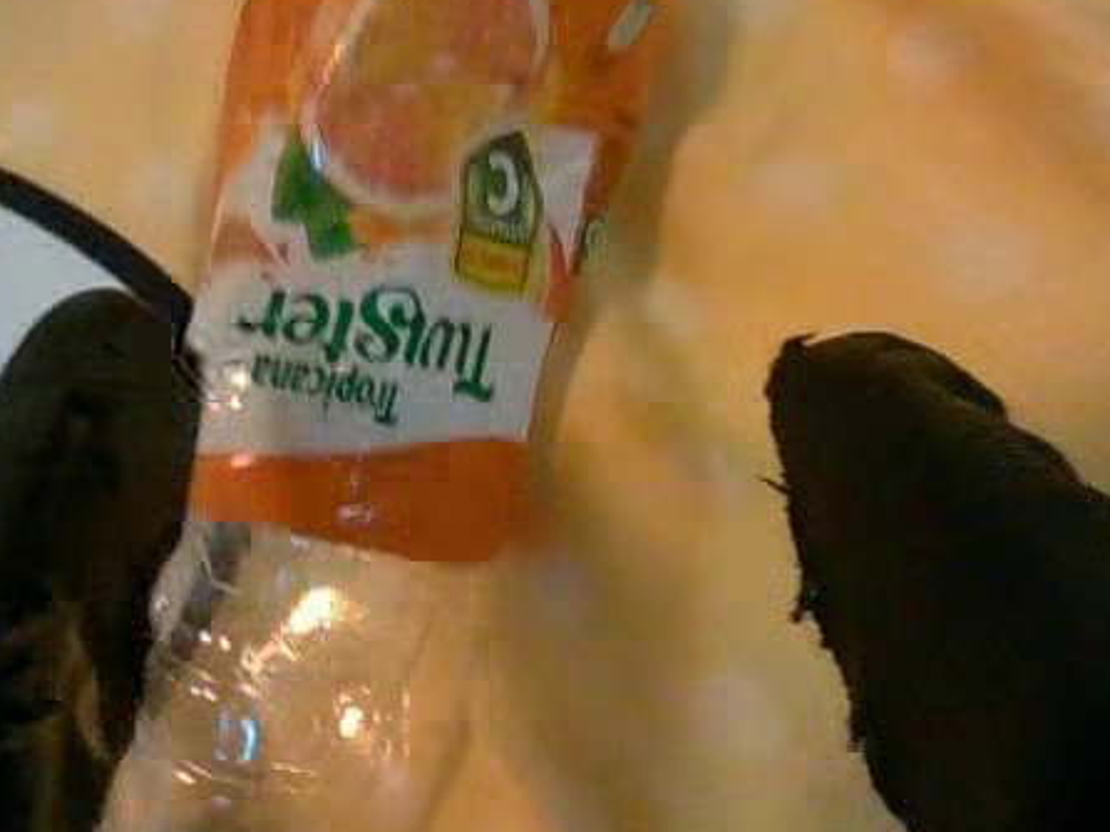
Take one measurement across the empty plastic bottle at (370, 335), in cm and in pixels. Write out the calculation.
Physical span ≈ 4.9 cm
Edge pixels: (199, 292), (536, 378)
Span in the image = √((536 − 199)² + (378 − 292)²) = 348 px
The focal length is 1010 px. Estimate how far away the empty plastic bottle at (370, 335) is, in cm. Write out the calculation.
Distance = focal length × physical span / span in the image = 1010 × 4.9 / 348 = 14.2 cm
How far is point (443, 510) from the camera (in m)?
0.139
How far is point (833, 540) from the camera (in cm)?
8.9
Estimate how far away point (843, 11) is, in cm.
16.0
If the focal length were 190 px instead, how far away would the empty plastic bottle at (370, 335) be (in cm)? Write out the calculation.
Distance = focal length × physical span / span in the image = 190 × 4.9 / 348 = 2.7 cm
